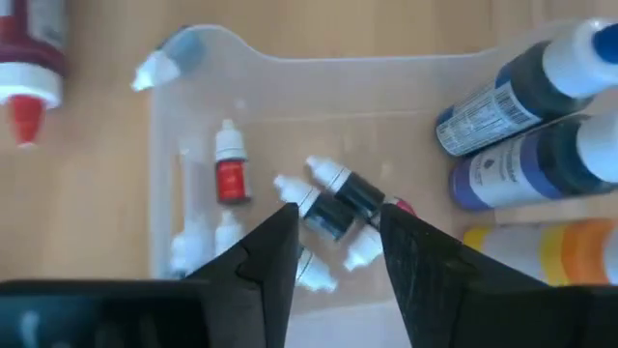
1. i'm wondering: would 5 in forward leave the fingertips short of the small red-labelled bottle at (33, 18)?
no
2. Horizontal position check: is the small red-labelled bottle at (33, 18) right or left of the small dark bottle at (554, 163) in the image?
left
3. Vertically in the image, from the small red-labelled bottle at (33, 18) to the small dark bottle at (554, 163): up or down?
down
